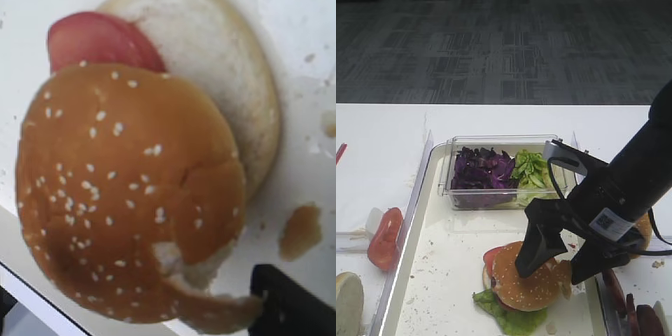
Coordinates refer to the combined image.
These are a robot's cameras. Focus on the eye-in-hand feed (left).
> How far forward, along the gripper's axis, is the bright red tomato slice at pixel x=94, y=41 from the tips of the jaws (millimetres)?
Close to 50 mm.
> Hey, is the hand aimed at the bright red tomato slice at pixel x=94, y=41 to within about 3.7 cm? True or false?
False.
